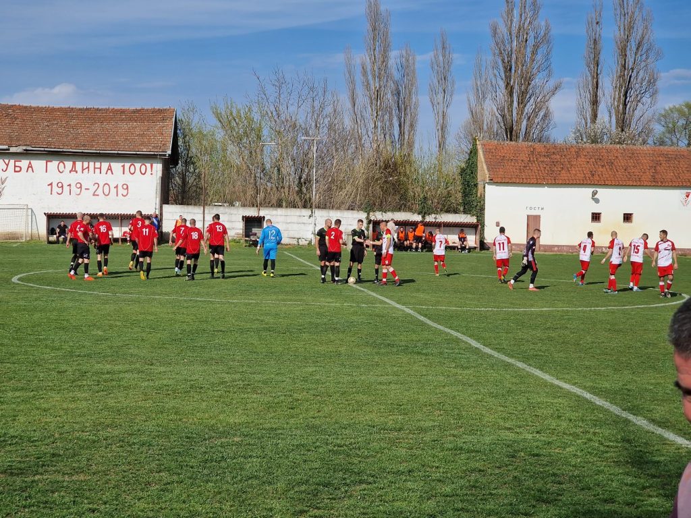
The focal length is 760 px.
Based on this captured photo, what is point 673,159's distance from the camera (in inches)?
2146

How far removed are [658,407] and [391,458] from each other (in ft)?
11.1

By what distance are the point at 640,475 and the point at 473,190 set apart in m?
48.8

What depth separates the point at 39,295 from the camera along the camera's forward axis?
16.5m

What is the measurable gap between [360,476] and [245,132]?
56306 mm

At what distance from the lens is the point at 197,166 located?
6562 centimetres

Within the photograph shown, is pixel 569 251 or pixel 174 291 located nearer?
pixel 174 291

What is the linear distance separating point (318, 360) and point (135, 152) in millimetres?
39557

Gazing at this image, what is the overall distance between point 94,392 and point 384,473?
3.63m

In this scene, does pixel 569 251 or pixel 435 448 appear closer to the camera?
pixel 435 448

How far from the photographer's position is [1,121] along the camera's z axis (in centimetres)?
4769

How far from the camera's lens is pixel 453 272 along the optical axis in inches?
1113

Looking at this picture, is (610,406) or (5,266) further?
(5,266)

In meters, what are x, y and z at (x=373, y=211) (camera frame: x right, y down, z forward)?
(1.84, -3.13, 49.72)

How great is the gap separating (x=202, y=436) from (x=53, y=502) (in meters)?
1.63

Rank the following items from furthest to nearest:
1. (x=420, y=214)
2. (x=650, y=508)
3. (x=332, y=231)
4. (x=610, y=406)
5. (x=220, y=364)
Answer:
(x=420, y=214)
(x=332, y=231)
(x=220, y=364)
(x=610, y=406)
(x=650, y=508)

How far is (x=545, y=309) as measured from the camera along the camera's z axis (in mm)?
16391

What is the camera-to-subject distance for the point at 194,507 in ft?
15.4

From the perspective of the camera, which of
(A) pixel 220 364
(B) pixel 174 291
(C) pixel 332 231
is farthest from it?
(C) pixel 332 231

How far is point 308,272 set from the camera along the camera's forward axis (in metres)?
25.8

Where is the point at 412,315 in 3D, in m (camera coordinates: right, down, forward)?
(1.29, 1.10, 14.57)

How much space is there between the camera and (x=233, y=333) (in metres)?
11.8

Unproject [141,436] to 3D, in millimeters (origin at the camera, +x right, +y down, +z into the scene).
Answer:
(-1654, 1435, 6129)
